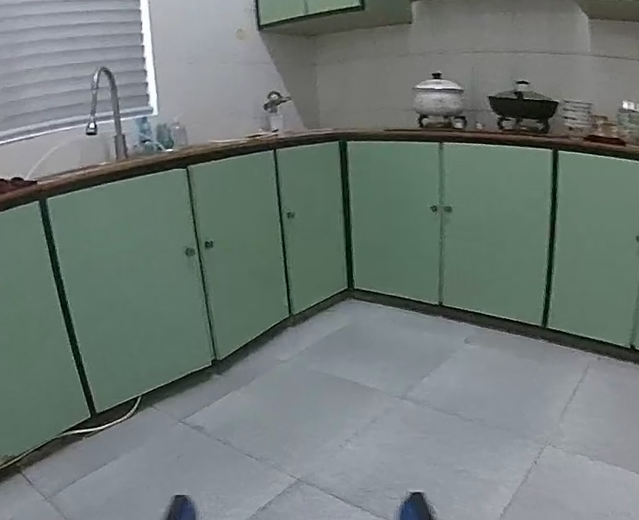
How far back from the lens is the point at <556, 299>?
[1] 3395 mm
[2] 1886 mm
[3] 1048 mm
2

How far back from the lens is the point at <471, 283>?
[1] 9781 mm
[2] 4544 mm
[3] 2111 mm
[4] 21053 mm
3

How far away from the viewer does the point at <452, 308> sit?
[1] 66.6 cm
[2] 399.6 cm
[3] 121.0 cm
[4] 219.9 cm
4

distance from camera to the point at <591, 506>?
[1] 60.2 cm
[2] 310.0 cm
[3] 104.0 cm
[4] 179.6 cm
3

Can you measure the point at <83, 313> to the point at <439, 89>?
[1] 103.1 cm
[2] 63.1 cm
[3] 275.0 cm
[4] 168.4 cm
4

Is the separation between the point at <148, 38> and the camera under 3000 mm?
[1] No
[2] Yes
2

